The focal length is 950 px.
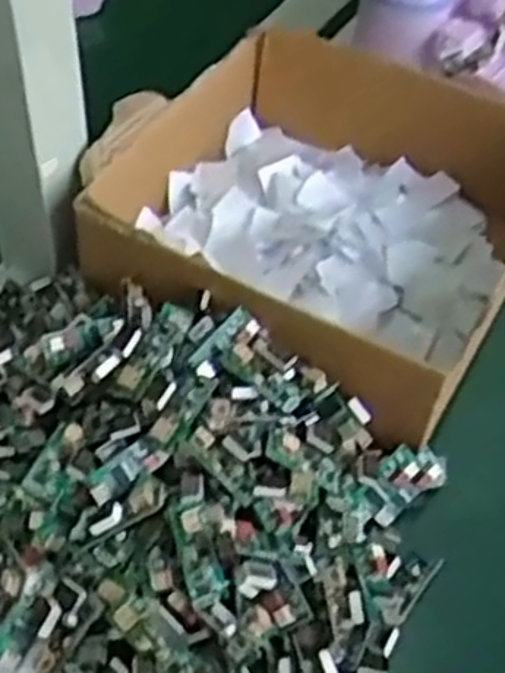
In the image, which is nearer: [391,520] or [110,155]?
[391,520]

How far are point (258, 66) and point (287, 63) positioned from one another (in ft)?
0.064

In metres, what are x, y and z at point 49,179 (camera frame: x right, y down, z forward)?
(-0.100, -0.077, 0.461)

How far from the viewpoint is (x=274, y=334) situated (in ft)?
1.426

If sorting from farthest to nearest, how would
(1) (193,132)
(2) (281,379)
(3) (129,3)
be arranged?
(3) (129,3) → (1) (193,132) → (2) (281,379)

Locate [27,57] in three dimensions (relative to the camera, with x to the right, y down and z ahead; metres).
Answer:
(-0.098, -0.121, 0.409)

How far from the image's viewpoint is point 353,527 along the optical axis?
0.418 m

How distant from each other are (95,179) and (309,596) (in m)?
0.227

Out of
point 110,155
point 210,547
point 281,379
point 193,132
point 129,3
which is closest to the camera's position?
point 210,547

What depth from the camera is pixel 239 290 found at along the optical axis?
1.412 ft

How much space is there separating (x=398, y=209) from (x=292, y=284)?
74 millimetres

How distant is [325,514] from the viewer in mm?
417

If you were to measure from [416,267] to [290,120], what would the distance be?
0.491ft

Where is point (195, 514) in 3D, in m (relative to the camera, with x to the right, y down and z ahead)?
(-0.022, 0.068, 0.361)

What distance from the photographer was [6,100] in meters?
0.426

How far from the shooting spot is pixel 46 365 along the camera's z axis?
42.0 cm

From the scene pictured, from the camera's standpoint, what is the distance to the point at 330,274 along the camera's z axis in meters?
0.501

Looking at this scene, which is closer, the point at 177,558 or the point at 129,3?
the point at 177,558

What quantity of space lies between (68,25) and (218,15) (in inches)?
22.34

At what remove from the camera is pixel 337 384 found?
41.8 centimetres

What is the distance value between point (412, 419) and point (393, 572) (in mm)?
67

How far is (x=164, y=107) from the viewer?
50.7 cm

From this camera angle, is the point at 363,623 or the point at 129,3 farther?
the point at 129,3
